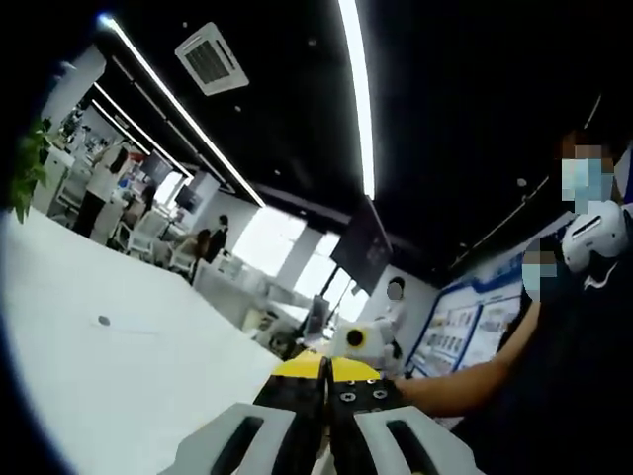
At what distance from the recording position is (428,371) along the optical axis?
8.233 feet

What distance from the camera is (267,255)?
17.918ft

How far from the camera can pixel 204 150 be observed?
4.238 meters

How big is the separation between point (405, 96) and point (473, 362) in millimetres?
2705

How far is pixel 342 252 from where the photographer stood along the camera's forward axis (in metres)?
0.941

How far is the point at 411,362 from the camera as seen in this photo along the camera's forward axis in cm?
348.5

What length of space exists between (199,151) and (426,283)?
669.3 cm

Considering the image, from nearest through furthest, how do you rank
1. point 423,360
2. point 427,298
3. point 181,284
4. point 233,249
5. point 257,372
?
point 257,372
point 181,284
point 423,360
point 427,298
point 233,249

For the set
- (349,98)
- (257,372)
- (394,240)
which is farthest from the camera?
(394,240)

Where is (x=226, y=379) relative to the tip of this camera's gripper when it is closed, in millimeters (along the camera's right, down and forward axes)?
(-287, 296, 351)

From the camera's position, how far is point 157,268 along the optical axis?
896mm

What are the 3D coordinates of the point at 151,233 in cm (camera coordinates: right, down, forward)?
(-225.3, -32.5, 197.5)

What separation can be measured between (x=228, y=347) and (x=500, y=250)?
3127 mm

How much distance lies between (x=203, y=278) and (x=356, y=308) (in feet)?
13.077

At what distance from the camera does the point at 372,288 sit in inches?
52.89

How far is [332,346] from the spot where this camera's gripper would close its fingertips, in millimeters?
140

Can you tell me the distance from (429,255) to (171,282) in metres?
4.283

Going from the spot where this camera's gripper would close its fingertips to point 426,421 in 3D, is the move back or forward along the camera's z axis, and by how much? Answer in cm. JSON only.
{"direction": "back", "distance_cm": 7.9}

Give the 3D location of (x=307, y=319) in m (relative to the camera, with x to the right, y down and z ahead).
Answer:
(-0.108, 0.327, 1.094)

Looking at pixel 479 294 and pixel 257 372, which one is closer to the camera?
pixel 257 372

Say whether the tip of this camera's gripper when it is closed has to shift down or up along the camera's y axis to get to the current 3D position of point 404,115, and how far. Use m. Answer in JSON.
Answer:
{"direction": "up", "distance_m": 1.483}

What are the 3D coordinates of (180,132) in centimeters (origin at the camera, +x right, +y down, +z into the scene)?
(-349.3, -300.4, 337.5)

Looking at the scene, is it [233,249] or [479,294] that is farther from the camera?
[233,249]

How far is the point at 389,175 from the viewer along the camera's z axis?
2643 mm

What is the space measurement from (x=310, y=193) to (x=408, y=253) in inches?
94.56

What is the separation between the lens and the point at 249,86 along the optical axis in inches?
72.34

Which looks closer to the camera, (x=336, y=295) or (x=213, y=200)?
(x=336, y=295)
